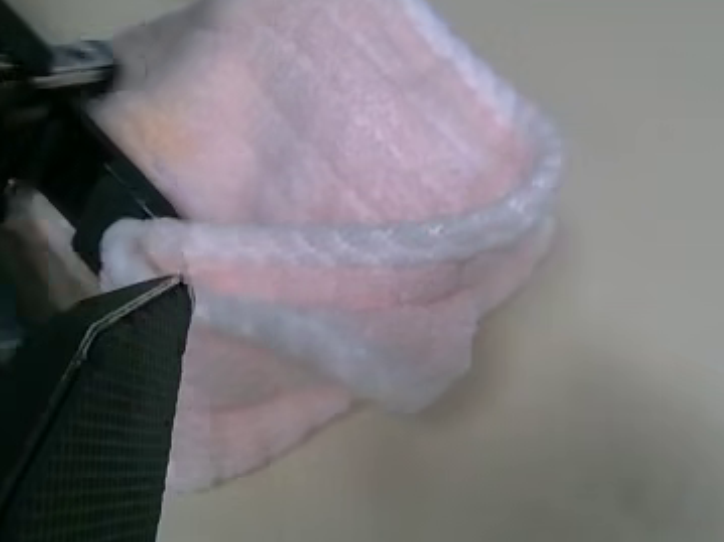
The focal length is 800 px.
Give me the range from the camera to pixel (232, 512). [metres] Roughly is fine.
That's 0.18 metres.
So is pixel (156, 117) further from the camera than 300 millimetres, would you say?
no
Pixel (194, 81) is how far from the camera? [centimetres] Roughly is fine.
About 20 centimetres.
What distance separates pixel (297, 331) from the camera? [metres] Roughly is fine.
Estimated at 0.16 metres.
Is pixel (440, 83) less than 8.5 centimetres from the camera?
no
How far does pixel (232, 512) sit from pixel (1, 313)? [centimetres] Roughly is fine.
Around 7 centimetres.
